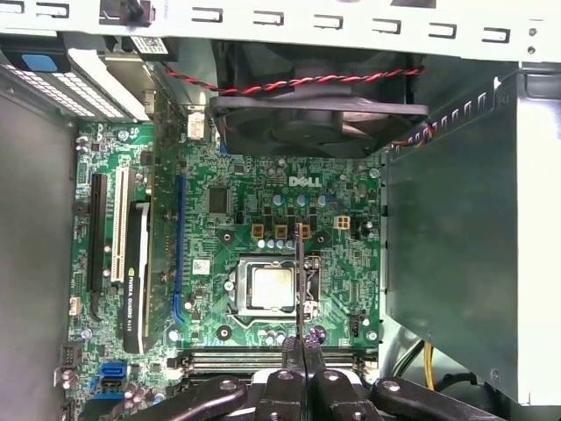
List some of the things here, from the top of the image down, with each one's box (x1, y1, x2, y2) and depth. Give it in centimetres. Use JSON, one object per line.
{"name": "black cooling fan", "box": [210, 41, 428, 158], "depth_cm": 17.4}
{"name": "metal computer case", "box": [0, 75, 75, 420], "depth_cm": 22.9}
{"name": "green motherboard", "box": [55, 96, 380, 421], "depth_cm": 26.9}
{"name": "yellow cable", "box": [424, 342, 435, 390], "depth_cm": 26.2}

